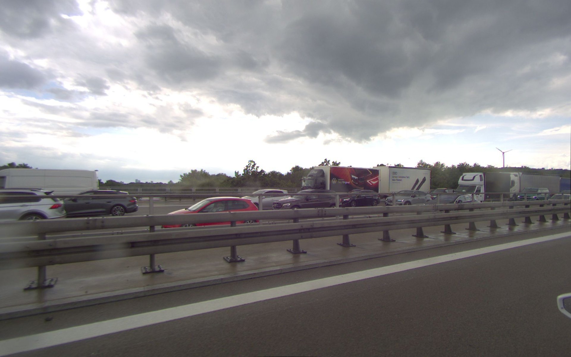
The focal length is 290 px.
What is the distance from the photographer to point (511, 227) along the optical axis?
371 inches

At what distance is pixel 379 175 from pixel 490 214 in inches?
942

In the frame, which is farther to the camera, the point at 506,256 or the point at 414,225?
the point at 414,225

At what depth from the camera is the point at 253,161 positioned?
63.1 meters

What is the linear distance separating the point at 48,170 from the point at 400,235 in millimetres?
20198

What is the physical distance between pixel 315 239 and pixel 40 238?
568 centimetres

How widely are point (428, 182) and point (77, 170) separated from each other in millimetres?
36582

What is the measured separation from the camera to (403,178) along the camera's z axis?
115ft

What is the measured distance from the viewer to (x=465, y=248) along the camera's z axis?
6.58 meters

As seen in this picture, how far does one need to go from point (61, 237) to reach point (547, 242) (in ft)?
37.2

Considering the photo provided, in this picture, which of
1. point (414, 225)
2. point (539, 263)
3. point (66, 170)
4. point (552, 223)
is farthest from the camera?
point (66, 170)

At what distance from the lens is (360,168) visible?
103 feet

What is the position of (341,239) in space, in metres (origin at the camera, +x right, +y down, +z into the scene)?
(1.21, 1.27, 6.60)

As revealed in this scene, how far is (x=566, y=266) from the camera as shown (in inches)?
210

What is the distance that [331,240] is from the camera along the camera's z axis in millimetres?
6537

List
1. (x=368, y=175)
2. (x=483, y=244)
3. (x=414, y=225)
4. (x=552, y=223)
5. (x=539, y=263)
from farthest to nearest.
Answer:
(x=368, y=175) → (x=552, y=223) → (x=414, y=225) → (x=483, y=244) → (x=539, y=263)

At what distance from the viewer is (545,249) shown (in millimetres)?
6719

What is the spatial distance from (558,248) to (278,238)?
257 inches

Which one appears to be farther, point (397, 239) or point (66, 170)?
point (66, 170)

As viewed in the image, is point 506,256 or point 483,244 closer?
point 506,256

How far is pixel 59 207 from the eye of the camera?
11722mm

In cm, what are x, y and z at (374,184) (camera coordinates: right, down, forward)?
(970, 42, 3256)

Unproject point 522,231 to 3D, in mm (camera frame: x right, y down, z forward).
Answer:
(7124, 1490, 8885)
